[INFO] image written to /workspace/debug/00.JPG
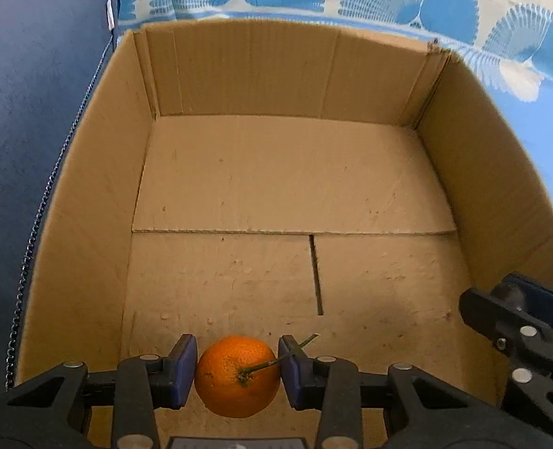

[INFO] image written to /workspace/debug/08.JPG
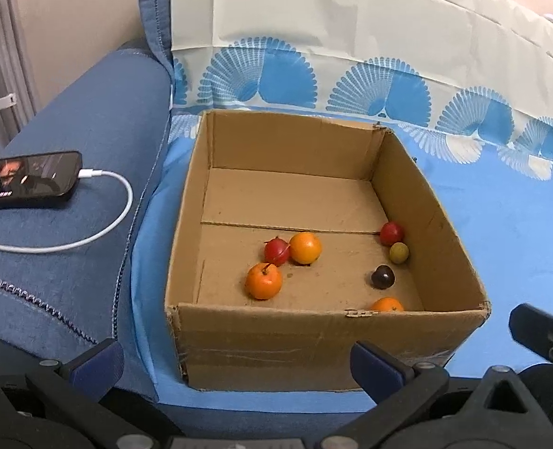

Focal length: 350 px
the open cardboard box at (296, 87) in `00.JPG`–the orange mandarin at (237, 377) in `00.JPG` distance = 262 millimetres
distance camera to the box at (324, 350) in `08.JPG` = 277 millimetres
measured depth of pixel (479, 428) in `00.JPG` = 56 millimetres
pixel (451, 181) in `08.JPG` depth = 664 millimetres
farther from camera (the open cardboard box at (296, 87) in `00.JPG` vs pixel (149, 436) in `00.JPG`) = the open cardboard box at (296, 87) in `00.JPG`
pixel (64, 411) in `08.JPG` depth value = 60 millimetres
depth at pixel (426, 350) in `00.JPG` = 221 millimetres
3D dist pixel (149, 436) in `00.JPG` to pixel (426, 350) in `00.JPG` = 218 millimetres
